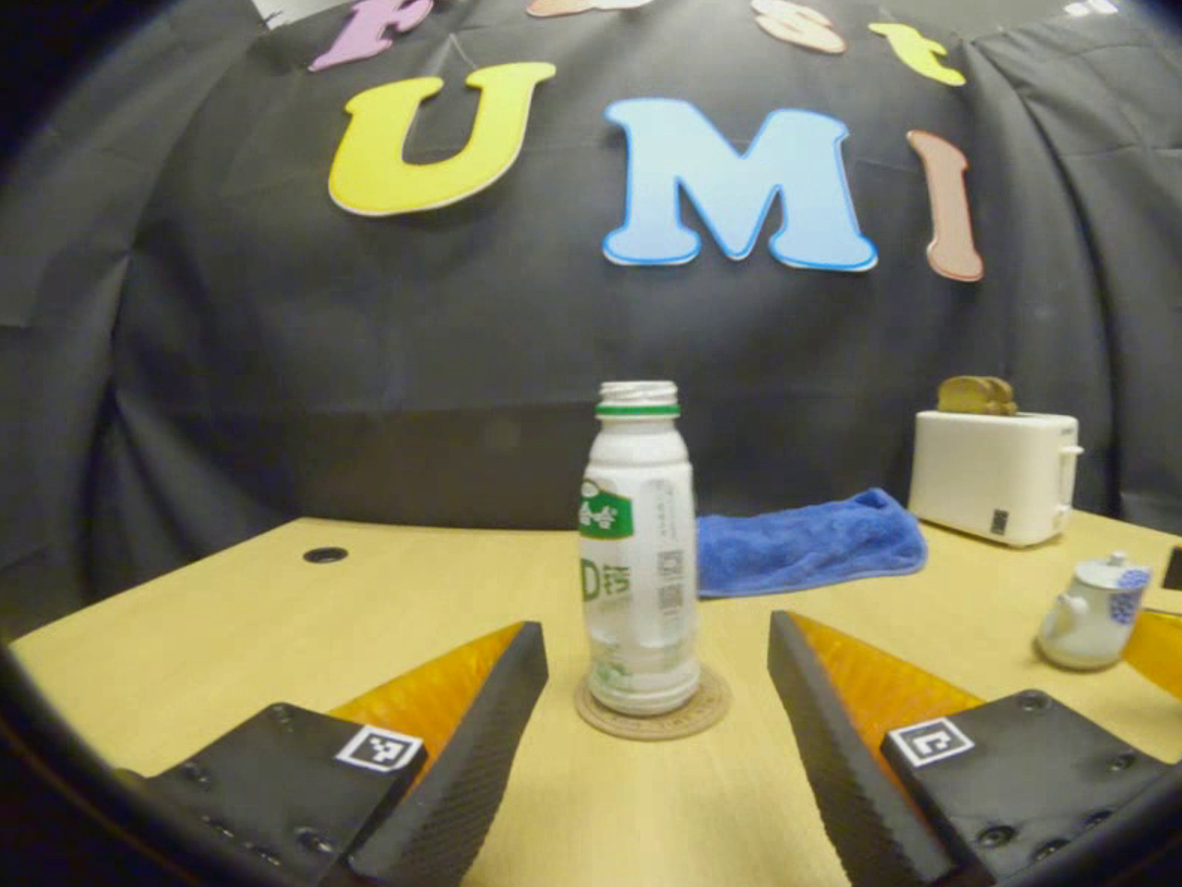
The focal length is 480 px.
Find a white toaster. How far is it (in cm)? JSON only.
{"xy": [994, 460], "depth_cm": 46.5}
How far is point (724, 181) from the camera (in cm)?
59.9
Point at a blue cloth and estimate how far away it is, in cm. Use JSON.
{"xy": [849, 539], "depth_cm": 46.5}
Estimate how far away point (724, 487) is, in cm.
63.4
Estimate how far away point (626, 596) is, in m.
0.226
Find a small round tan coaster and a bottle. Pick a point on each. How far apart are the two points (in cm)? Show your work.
Small round tan coaster: pixel (703, 711), depth ≈ 23.9 cm
Bottle: pixel (636, 483), depth ≈ 22.6 cm
Difference across the image ≈ 17.3 cm
Depth difference = 23.9 - 22.6 = 1.3 cm
Straight-line distance = √(difference across the image² + depth difference²) = √(17.3² + 1.3²) = 17.3 cm
